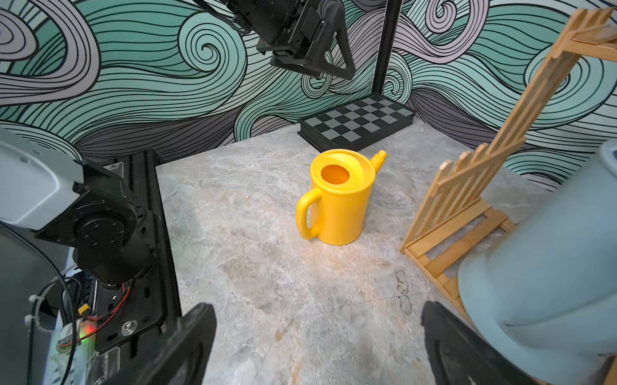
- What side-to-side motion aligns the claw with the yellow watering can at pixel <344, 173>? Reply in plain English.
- Laterally, the yellow watering can at pixel <344, 173> lies away from the gripper tips by 4.3 cm to the right.
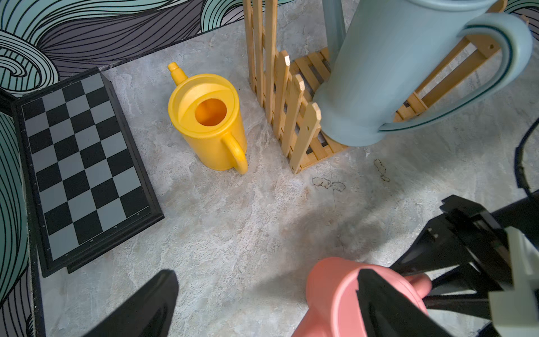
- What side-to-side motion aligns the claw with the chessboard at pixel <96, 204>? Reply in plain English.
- Laterally, the chessboard at pixel <96, 204> lies away from the gripper tips by 26.2 cm to the left.
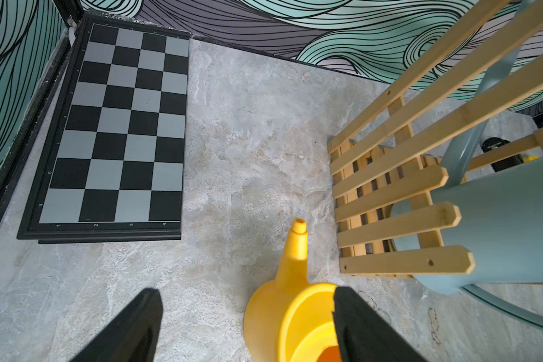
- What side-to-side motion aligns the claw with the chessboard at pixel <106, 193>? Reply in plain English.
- Laterally, the chessboard at pixel <106, 193> lies away from the gripper tips by 16.3 cm to the left.
